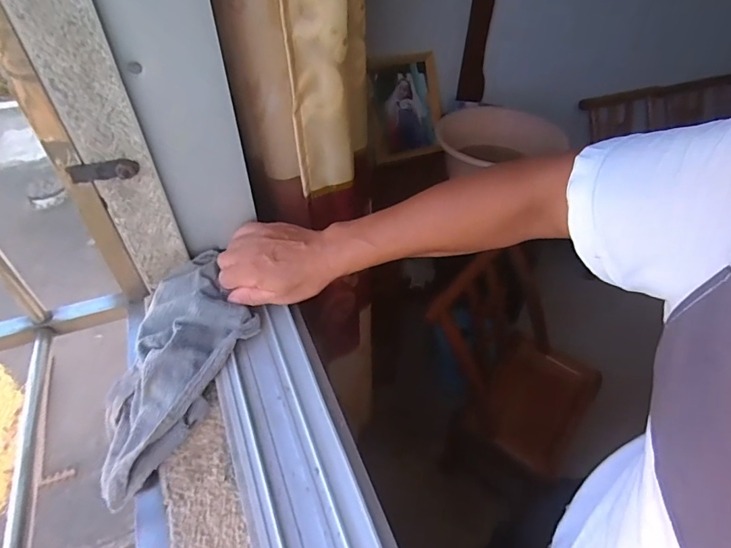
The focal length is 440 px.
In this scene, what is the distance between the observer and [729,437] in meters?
0.20

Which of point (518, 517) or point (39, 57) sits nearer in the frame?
point (39, 57)

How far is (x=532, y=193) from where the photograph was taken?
0.38 m

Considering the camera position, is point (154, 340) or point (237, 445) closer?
point (237, 445)

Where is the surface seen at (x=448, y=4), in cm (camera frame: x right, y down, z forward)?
(21.9, -70.6, 114.7)

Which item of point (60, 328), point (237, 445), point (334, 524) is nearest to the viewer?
point (334, 524)

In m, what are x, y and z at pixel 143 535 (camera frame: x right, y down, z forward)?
(-0.189, 0.224, 0.389)

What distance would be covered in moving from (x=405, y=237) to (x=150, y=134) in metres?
0.27

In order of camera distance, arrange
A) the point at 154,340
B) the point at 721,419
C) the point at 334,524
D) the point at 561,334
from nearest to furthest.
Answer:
the point at 721,419 < the point at 334,524 < the point at 154,340 < the point at 561,334

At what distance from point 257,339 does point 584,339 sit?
3.536ft

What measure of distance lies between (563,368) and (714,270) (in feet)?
3.63

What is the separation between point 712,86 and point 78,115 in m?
2.34

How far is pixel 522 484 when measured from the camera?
118.4 centimetres

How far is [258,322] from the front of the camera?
0.49 metres

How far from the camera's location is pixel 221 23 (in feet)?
1.61

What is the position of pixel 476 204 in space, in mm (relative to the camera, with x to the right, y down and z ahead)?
(101, -63, 397)

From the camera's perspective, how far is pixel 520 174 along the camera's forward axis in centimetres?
38.2

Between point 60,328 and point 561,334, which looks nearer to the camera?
point 60,328

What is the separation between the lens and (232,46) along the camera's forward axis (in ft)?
1.67

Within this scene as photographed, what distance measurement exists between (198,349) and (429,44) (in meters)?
1.11

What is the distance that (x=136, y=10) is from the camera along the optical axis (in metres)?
0.37

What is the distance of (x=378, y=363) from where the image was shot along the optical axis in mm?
1225

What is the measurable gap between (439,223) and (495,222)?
0.05 meters
